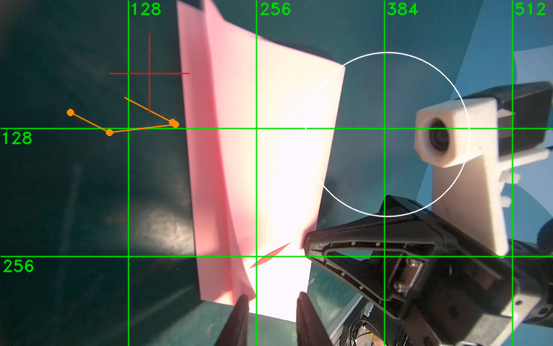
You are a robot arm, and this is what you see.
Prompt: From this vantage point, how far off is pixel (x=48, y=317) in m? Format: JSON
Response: {"value_m": 0.055}

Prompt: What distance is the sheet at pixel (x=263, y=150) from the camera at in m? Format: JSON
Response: {"value_m": 0.092}

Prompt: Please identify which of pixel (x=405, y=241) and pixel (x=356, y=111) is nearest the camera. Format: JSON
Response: {"value": "pixel (x=405, y=241)"}

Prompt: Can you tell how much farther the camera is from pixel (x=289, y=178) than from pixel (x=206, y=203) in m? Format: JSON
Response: {"value_m": 0.032}

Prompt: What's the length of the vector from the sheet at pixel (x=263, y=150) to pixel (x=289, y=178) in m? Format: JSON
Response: {"value_m": 0.028}

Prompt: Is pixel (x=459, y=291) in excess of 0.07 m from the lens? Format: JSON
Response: {"value": true}

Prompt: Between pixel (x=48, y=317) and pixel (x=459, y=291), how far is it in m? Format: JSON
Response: {"value_m": 0.179}

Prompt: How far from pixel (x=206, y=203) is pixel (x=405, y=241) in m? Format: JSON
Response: {"value_m": 0.118}

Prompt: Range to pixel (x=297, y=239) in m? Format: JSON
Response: {"value_m": 0.140}

